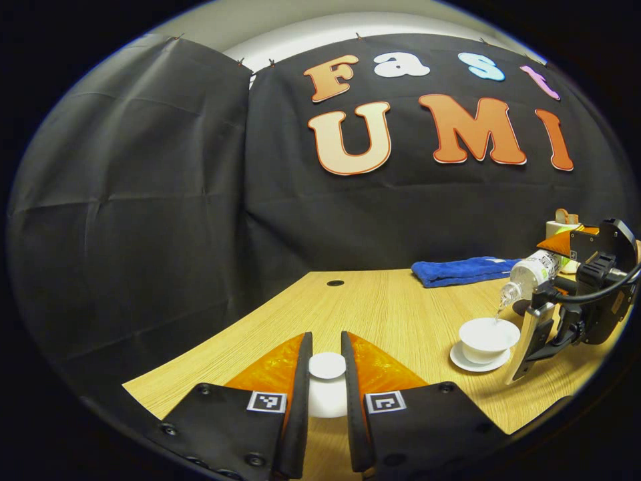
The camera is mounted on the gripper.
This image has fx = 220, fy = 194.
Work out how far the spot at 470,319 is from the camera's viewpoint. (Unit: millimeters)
324 millimeters
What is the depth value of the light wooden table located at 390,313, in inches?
16.8 inches
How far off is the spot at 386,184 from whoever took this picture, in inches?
26.7 inches
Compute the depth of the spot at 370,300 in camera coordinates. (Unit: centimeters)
51.3 centimeters
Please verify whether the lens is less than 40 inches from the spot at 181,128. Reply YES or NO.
YES
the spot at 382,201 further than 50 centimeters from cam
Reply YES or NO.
YES
